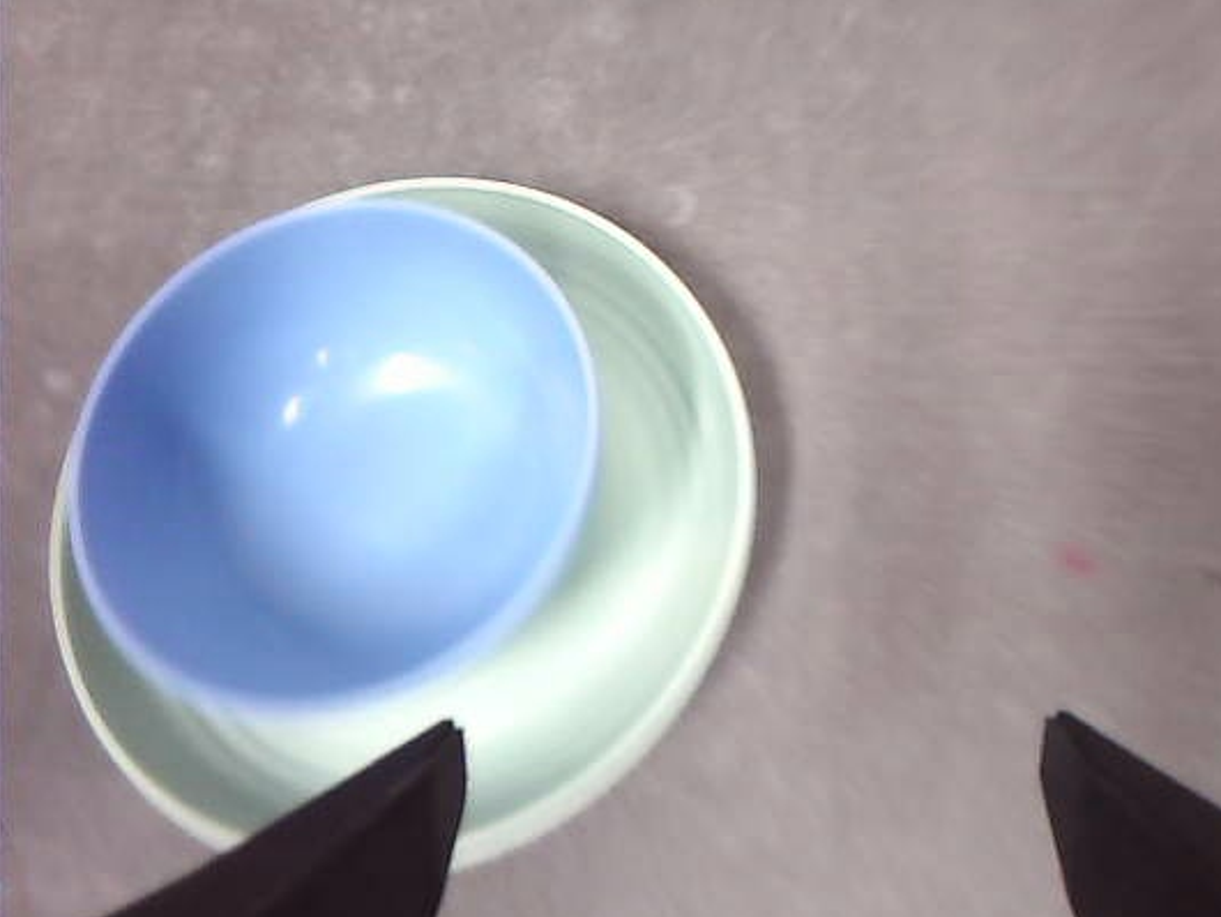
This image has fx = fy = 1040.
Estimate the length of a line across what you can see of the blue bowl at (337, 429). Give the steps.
Actual span ≈ 13.5 cm
Edges: (309, 208), (355, 699)
Span in the image = √((355 − 309)² + (699 − 208)²) = 493 px
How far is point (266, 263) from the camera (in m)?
0.293
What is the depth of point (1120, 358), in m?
0.315
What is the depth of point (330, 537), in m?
0.318
